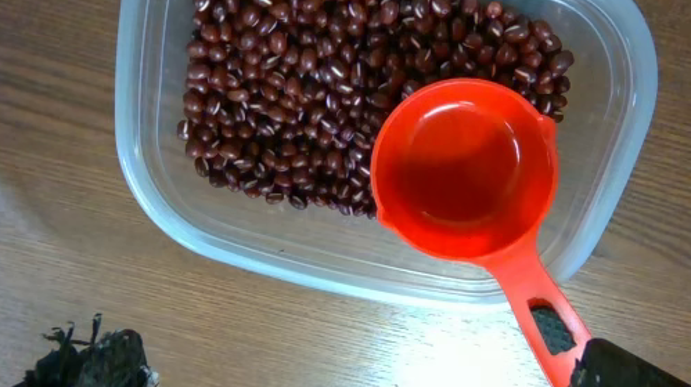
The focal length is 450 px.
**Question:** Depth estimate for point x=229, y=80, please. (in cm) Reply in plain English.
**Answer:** From the viewpoint of this photo, point x=229, y=80 is 16.2 cm away.

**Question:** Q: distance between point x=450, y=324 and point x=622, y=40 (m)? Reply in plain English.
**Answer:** From point x=450, y=324 to point x=622, y=40 it is 0.166 m.

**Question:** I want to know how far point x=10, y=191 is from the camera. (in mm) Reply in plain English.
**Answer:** Point x=10, y=191 has a depth from the camera of 236 mm.

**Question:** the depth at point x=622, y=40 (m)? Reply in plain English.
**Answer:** Point x=622, y=40 appears at a camera distance of 0.125 m.

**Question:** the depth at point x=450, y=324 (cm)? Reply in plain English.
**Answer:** Seen from the camera, point x=450, y=324 lies at a depth of 24.2 cm.

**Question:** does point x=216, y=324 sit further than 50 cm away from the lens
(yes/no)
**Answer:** no

